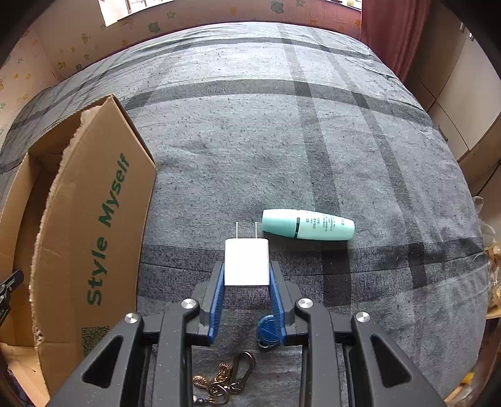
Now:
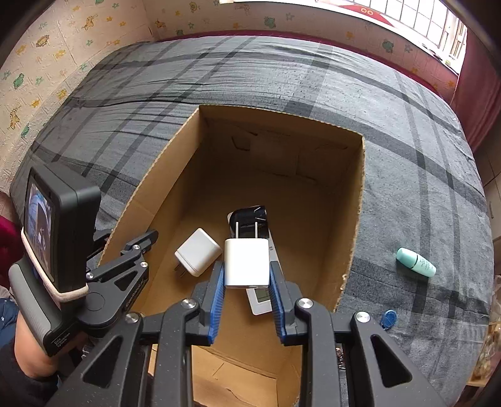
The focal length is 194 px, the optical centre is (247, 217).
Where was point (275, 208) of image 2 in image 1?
hidden
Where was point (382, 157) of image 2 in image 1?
[232, 104]
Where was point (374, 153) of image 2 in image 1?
[219, 106]
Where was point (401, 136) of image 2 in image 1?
[270, 74]
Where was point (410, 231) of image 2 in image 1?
[285, 180]
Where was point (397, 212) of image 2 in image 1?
[255, 161]
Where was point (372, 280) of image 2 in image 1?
hidden
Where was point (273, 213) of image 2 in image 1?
hidden
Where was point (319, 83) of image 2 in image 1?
[171, 65]
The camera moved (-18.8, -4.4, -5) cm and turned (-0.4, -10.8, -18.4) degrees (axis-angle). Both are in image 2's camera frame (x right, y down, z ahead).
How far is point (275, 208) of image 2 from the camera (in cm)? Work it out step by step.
In image 1: hidden, so can't triangulate
Depth by eye ≈ 27.6 cm
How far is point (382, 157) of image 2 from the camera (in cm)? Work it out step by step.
In image 1: (232, 104)
Lens distortion: too large to triangulate
Depth by eye ≈ 30.1 cm
